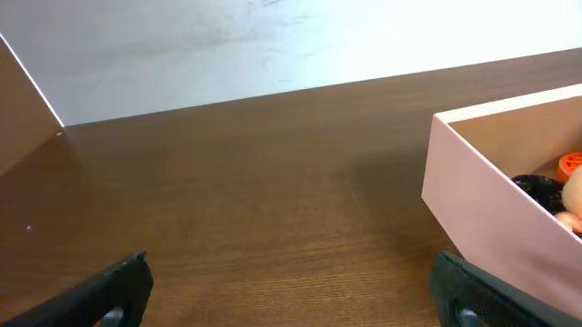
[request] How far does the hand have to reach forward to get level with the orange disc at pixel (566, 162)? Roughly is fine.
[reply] Approx. 20 cm.
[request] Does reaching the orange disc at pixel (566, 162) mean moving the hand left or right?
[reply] Right!
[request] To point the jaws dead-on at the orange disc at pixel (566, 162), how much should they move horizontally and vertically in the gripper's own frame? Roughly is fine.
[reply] 28 cm to the right; 6 cm down.
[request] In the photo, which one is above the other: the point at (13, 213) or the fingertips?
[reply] The point at (13, 213).
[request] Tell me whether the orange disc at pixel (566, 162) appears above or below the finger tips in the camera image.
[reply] Above.
